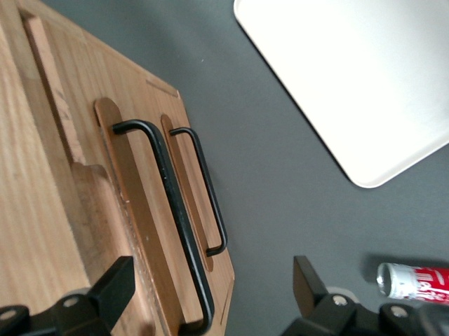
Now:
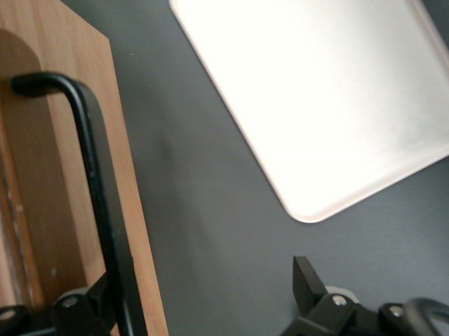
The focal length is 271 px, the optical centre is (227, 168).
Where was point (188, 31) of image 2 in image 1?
[251, 36]
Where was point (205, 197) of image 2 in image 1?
[277, 175]
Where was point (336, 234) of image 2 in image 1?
[393, 196]
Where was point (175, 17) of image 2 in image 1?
[239, 25]
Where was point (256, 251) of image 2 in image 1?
[324, 217]
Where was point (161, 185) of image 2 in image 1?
[237, 169]
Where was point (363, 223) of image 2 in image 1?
[417, 184]
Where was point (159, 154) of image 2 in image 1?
[234, 142]
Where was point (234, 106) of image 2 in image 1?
[297, 95]
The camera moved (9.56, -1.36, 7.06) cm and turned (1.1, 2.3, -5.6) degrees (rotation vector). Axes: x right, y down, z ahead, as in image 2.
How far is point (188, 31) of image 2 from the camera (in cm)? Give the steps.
Same point in image 1: (251, 36)
Lens distortion: small
With the camera's turn undone = (251, 36) rotated by (-1.1, -2.3, 5.6) degrees = (252, 45)
Parallax in x = 252 - 188 = 64 px
Pixels from centre = 252 - 227 = 25 px
Depth = (focal length * move right - pixels from centre * move ahead) / parallax = (271 * 9.56 - 25 * 7.06) / 64 = (2590.76 - 176.5) / 64 = 2414.26 / 64 = 37.7 cm
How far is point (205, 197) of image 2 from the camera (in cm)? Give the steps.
Same point in image 1: (277, 175)
Lens distortion: small
With the camera's turn undone = (277, 175) rotated by (-1.1, -2.3, 5.6) degrees = (265, 184)
Parallax in x = 265 - 205 = 60 px
Pixels from centre = 265 - 227 = 38 px
Depth = (focal length * move right - pixels from centre * move ahead) / parallax = (271 * 9.56 - 38 * 7.06) / 60 = (2590.76 - 268.28) / 60 = 2322.48 / 60 = 38.7 cm
